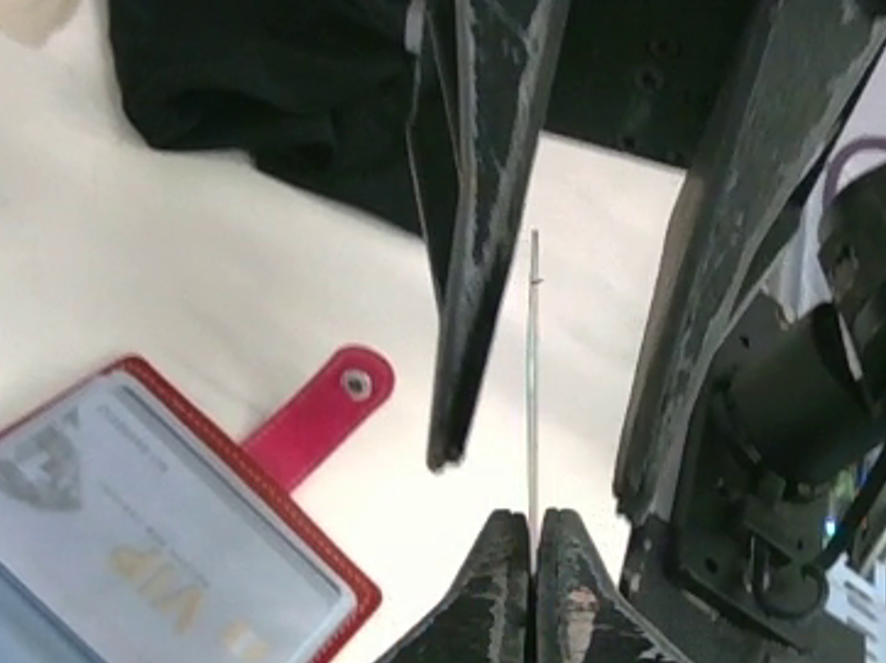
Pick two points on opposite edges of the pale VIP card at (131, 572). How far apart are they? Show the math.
True size ≈ 6.0 cm
Opposite edges: (71, 635), (227, 473)
Size in the image = √((227 - 71)² + (635 - 473)²) = 225 px
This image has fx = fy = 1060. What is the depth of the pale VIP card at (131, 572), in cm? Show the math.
Distance from the camera = focal length × true size / size in the image = 1060 × 6.0 / 225 = 28.3 cm
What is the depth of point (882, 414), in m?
0.392
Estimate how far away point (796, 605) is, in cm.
40.6
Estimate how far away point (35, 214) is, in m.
0.317
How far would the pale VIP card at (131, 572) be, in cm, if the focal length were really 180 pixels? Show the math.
Distance from the camera = focal length × true size / size in the image = 180 × 6.0 / 225 = 4.8 cm
